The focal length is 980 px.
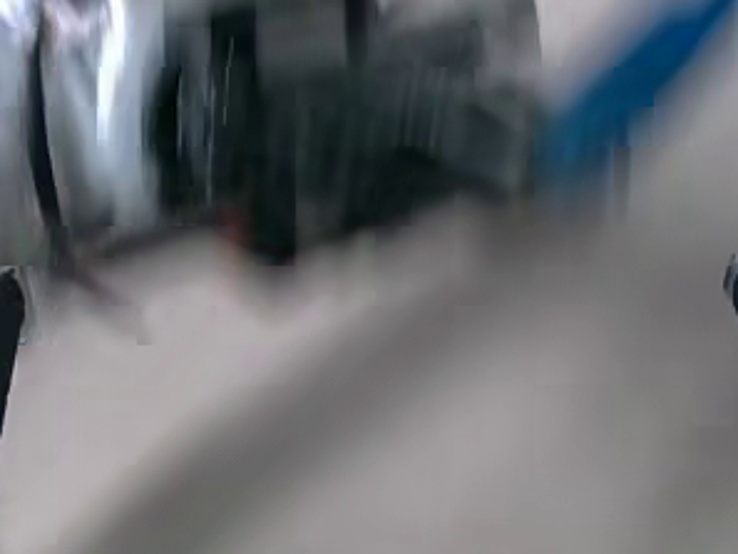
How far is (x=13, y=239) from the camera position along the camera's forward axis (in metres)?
0.291

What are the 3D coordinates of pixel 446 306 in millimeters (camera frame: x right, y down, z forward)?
(25, 9, 330)

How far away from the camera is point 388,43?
19.4 centimetres

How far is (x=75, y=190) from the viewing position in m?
0.280

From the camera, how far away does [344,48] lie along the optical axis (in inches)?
7.42

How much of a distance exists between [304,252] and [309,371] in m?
0.163

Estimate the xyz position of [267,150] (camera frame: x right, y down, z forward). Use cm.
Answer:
(-1.9, -2.3, 17.9)

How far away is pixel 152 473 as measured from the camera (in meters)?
0.366

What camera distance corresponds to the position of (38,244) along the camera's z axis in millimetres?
293

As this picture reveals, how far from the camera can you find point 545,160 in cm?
17.2

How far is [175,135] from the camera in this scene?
19.5 cm

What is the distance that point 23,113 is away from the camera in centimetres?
27.3

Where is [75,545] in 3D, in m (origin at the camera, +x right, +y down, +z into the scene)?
(-0.107, 0.098, 0.361)

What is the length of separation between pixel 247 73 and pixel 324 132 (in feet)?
0.061
